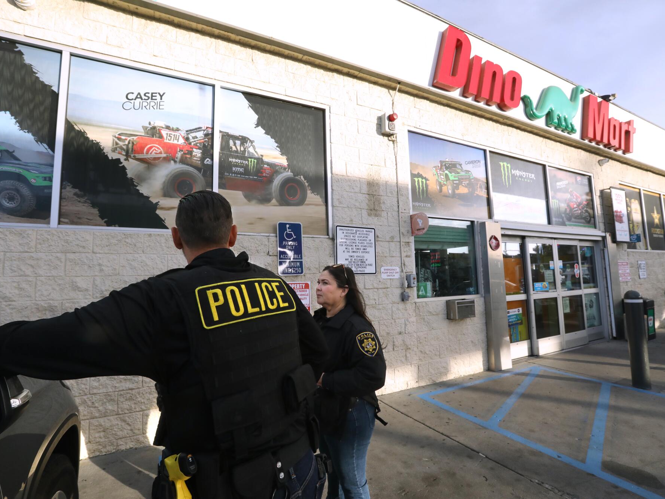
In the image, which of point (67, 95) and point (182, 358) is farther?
point (67, 95)

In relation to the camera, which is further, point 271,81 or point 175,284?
point 271,81

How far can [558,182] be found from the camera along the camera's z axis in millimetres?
8516

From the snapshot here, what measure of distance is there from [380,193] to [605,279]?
272 inches

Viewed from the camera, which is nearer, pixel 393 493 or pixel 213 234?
pixel 213 234

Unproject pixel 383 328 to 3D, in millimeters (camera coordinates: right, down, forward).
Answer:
(745, 1163, 5460)

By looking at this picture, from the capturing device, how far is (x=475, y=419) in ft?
14.4

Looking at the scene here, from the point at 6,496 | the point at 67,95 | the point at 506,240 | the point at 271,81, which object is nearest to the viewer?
the point at 6,496

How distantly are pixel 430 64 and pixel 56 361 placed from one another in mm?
6804

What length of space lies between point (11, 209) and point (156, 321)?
3567mm

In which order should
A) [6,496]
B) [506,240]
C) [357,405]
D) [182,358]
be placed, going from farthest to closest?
[506,240]
[357,405]
[6,496]
[182,358]

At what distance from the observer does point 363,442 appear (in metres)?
2.21

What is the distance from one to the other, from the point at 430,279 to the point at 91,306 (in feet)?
18.4

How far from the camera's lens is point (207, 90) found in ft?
15.5

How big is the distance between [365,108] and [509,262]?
4.10m

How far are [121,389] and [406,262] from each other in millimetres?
4127

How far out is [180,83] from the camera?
180 inches

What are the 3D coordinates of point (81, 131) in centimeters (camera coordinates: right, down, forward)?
(-275, -128, 400)

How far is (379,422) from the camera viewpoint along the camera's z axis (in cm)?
433

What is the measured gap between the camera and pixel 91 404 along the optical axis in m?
3.69

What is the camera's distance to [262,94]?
199 inches

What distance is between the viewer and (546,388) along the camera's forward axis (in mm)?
5419

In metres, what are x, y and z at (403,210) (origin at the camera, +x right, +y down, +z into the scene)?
(1.14, -0.62, 5.99)
